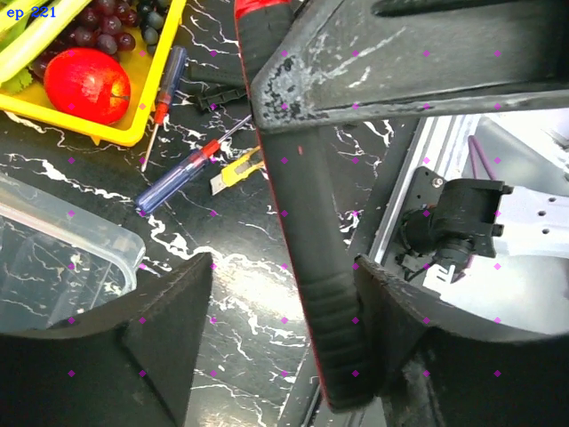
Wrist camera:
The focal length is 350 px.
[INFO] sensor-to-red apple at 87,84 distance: 336 millimeters.
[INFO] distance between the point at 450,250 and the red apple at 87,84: 416 millimeters.
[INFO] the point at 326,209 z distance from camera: 97 millimeters.
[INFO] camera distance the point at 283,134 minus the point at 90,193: -298 millimeters.
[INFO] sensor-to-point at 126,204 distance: 396 millimeters.
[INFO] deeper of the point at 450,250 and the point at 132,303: The point at 450,250.
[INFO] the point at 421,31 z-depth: 77 millimeters.
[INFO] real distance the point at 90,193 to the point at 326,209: 371 millimeters.
